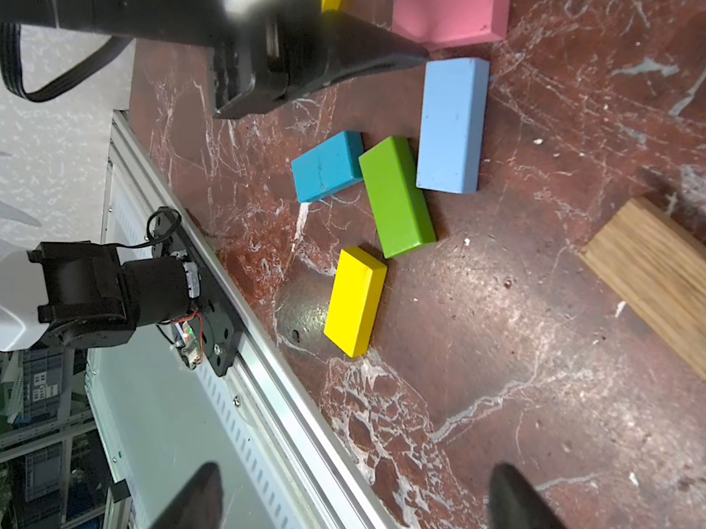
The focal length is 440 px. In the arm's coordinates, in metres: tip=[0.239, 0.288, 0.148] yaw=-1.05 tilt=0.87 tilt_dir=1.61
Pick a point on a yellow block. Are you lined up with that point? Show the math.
Yellow block: pixel (361, 273)
Going straight down, the gripper lands at: (591, 333)
Error right in the picture ≈ -0.127 m
Error up in the picture ≈ 0.008 m
Picture right, in the arm's axes = (cos(yaw), sin(yaw)) = (cos(-1.05), sin(-1.05)) = (0.498, -0.867)
Picture up, in the arm's axes = (-sin(yaw), cos(yaw)) = (0.867, 0.498)
Move = error right × picture right + error up × picture up = -0.127 × (0.498, -0.867) + 0.008 × (0.867, 0.498) = (-0.056, 0.114) m
Target = tip + move = (0.239, 0.288) + (-0.056, 0.114) = (0.183, 0.402) m
Length of the move = √((-0.056)² + 0.114²) = 0.127 m
Lined up (within 0.02 m)? 0.127 ≥ 0.02, so no
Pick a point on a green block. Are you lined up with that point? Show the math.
Green block: pixel (399, 208)
Going straight down, the gripper lands at: (591, 333)
Error right in the picture ≈ -0.096 m
Error up in the picture ≈ 0.047 m
Picture right, in the arm's axes = (cos(yaw), sin(yaw)) = (cos(-1.05), sin(-1.05)) = (0.498, -0.867)
Picture up, in the arm's axes = (-sin(yaw), cos(yaw)) = (0.867, 0.498)
Move = error right × picture right + error up × picture up = -0.096 × (0.498, -0.867) + 0.047 × (0.867, 0.498) = (-0.007, 0.107) m
Target = tip + move = (0.239, 0.288) + (-0.007, 0.107) = (0.232, 0.395) m
Length of the move = √((-0.007)² + 0.107²) = 0.107 m
Lined up (within 0.02 m)? 0.107 ≥ 0.02, so no
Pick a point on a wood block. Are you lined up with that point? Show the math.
Wood block: pixel (703, 308)
Going straight down, the gripper lands at: (591, 333)
Error right in the picture ≈ 0.039 m
Error up in the picture ≈ 0.020 m
Picture right, in the arm's axes = (cos(yaw), sin(yaw)) = (cos(-1.05), sin(-1.05)) = (0.498, -0.867)
Picture up, in the arm's axes = (-sin(yaw), cos(yaw)) = (0.867, 0.498)
Move = error right × picture right + error up × picture up = 0.039 × (0.498, -0.867) + 0.020 × (0.867, 0.498) = (0.037, -0.024) m
Target = tip + move = (0.239, 0.288) + (0.037, -0.024) = (0.276, 0.264) m
Length of the move = √(0.037² + (-0.024)²) = 0.044 m
Lined up (within 0.02 m)? 0.044 ≥ 0.02, so no
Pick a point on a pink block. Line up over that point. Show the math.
Pink block: pixel (452, 11)
Going straight down, the gripper lands at: (591, 333)
Error right in the picture ≈ -0.063 m
Error up in the picture ≈ 0.138 m
Picture right, in the arm's axes = (cos(yaw), sin(yaw)) = (cos(-1.05), sin(-1.05)) = (0.498, -0.867)
Picture up, in the arm's axes = (-sin(yaw), cos(yaw)) = (0.867, 0.498)
Move = error right × picture right + error up × picture up = -0.063 × (0.498, -0.867) + 0.138 × (0.867, 0.498) = (0.088, 0.123) m
Target = tip + move = (0.239, 0.288) + (0.088, 0.123) = (0.327, 0.411) m
Length of the move = √(0.088² + 0.123²) = 0.151 m
Lined up already (within 0.02 m)? 0.151 ≥ 0.02, so no
